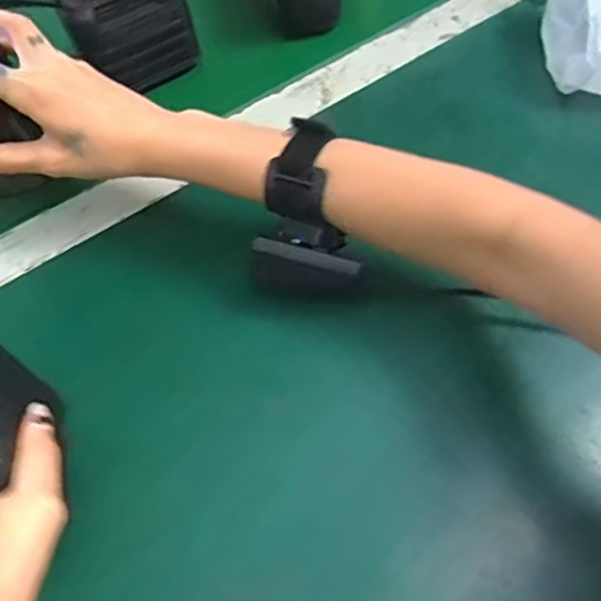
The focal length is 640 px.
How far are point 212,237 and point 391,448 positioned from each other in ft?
0.619

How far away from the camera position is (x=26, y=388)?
13.23 inches

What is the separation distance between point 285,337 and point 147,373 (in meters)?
0.093

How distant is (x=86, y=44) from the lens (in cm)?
47.5

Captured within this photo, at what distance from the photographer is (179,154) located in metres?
0.364

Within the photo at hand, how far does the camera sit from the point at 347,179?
337mm

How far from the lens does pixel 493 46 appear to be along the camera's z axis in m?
0.494

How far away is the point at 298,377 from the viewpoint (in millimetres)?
433

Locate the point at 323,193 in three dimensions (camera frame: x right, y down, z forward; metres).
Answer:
(0.013, -0.058, 0.342)

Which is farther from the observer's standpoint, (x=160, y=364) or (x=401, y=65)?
(x=401, y=65)

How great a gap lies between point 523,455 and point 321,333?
0.493ft

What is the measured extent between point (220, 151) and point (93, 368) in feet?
0.557

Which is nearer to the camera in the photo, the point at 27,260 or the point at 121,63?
the point at 27,260

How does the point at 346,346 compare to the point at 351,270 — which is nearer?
the point at 351,270

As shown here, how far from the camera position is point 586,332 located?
0.286 meters

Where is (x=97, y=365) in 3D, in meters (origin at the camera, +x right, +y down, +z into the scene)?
(-0.130, 0.041, 0.428)

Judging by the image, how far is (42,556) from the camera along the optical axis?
28.2 centimetres

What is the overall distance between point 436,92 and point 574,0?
5.41 inches

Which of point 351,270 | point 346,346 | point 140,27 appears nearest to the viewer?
point 351,270

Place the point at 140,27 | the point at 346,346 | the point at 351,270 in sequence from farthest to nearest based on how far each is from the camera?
the point at 140,27, the point at 346,346, the point at 351,270

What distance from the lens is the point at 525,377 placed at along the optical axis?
1.277ft

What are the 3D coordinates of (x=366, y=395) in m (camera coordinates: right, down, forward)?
(0.045, 0.064, 0.429)

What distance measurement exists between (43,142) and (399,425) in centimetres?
28.3
